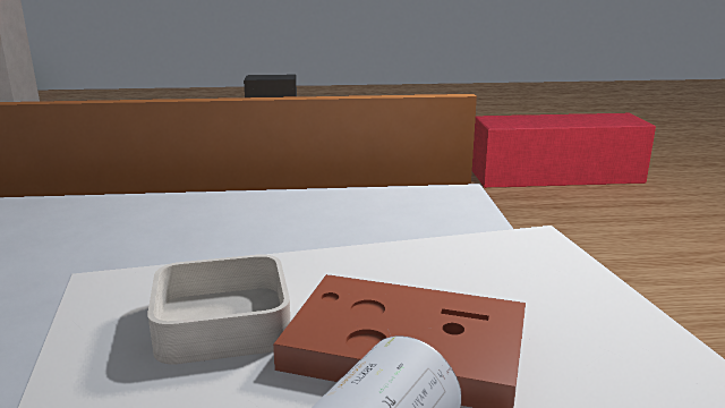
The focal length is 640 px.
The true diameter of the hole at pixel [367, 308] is 1.2 in.
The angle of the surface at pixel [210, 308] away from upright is 90°.
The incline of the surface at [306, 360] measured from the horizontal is 90°.
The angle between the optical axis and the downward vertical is 69°.
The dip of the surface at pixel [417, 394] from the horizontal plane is 41°.
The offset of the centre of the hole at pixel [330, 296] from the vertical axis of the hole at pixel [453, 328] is 4.7 in.
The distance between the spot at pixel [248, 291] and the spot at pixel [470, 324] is 9.1 in.
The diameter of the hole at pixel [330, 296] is 0.7 in.
